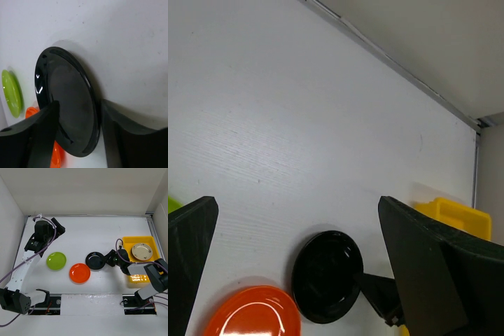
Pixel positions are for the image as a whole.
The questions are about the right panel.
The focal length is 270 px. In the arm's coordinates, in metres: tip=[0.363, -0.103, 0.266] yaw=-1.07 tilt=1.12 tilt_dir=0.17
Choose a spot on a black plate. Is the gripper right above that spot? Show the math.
Black plate: pixel (326, 276)
Where the gripper would land: (196, 204)
Offset right in the picture ≈ 0.212 m
Offset up in the picture ≈ -0.121 m
Picture right, in the arm's axes = (cos(yaw), sin(yaw)) = (cos(-1.07), sin(-1.07)) = (0.480, -0.877)
Picture up, in the arm's axes = (-sin(yaw), cos(yaw)) = (0.877, 0.480)
Move = offset right · picture right + offset up · picture up = 0.212 · (0.480, -0.877) + (-0.121) · (0.877, 0.480) = (-0.004, -0.244) m
Goal = tip + move = (0.363, -0.103) + (-0.004, -0.244) = (0.359, -0.347) m
Distance to move = √((-0.004)² + (-0.244)²) = 0.244 m
Lined up (within 0.02 m)? 0.244 ≥ 0.02, so no
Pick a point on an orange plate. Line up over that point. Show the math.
Orange plate: pixel (252, 314)
Where the gripper would land: (196, 204)
Offset right in the picture ≈ 0.082 m
Offset up in the picture ≈ -0.154 m
Picture right, in the arm's axes = (cos(yaw), sin(yaw)) = (cos(-1.07), sin(-1.07)) = (0.480, -0.877)
Picture up, in the arm's axes = (-sin(yaw), cos(yaw)) = (0.877, 0.480)
Move = offset right · picture right + offset up · picture up = 0.082 · (0.480, -0.877) + (-0.154) · (0.877, 0.480) = (-0.096, -0.146) m
Goal = tip + move = (0.363, -0.103) + (-0.096, -0.146) = (0.267, -0.249) m
Distance to move = √((-0.096)² + (-0.146)²) = 0.175 m
Lined up before the move (within 0.02 m)? 0.175 ≥ 0.02, so no
